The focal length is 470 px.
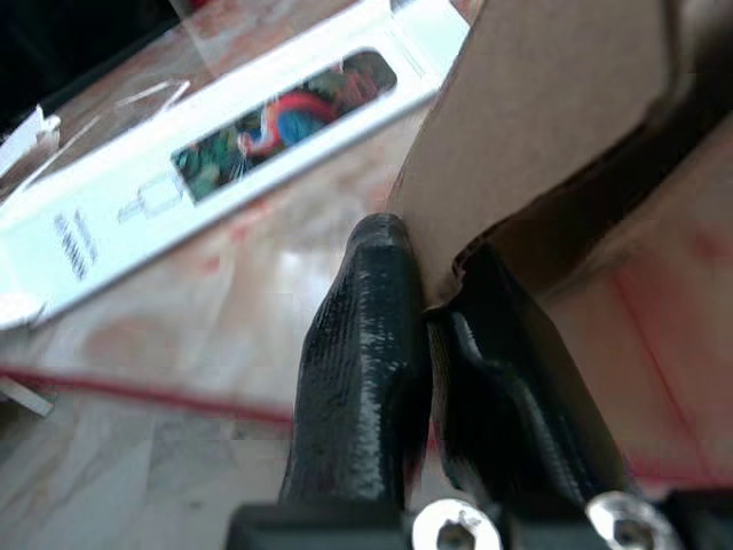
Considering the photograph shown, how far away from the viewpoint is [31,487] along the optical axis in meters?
0.903

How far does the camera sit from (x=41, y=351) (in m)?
0.208

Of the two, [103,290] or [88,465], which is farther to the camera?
[88,465]

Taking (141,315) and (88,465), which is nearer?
(141,315)

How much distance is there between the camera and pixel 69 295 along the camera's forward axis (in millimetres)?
218

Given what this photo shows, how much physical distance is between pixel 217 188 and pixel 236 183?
0.010 m

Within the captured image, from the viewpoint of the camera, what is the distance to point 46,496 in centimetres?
90.3

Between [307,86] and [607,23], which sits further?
[307,86]

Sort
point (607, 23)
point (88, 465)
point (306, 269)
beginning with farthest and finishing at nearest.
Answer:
point (88, 465) > point (306, 269) > point (607, 23)

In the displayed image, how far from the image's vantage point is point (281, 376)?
5.93 inches

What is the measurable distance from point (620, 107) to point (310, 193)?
16.2 centimetres

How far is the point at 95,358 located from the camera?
0.644 feet

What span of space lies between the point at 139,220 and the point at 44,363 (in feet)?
0.249

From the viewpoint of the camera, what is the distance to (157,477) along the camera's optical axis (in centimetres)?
85.4

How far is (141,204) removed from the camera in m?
0.228

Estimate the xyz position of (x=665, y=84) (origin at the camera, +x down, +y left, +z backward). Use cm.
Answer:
(-2.3, -3.7, -5.6)

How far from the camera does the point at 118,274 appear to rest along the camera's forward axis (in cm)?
21.6

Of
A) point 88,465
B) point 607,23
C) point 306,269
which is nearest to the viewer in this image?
point 607,23

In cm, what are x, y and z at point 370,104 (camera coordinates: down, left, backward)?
(-8.0, -0.2, -21.9)

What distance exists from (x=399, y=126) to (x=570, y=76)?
0.155 metres

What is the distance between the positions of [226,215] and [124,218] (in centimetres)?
5.5

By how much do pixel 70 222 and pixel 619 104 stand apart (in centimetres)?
25.0

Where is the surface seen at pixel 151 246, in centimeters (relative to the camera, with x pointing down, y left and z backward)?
(-1.3, 10.1, -21.8)
